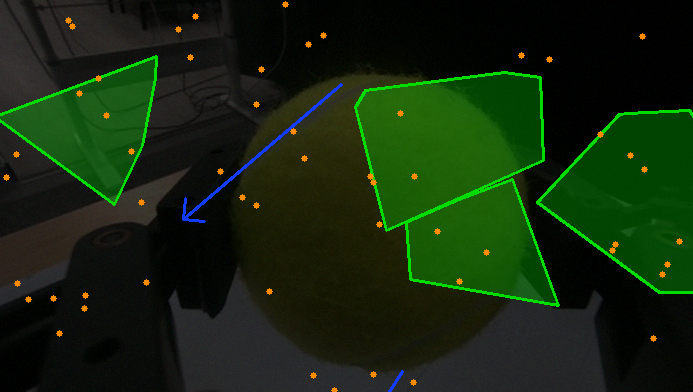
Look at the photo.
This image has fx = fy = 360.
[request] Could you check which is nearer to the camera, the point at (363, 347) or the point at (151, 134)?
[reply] point at (363, 347)
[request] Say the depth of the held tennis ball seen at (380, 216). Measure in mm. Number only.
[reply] 70
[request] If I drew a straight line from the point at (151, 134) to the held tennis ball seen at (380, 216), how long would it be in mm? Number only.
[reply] 2007
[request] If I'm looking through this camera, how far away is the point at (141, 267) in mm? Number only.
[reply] 65
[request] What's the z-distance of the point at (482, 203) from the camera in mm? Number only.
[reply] 74
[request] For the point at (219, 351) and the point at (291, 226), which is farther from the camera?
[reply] point at (219, 351)
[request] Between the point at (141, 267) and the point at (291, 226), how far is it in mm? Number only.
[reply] 29
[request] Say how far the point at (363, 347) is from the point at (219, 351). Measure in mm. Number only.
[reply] 243
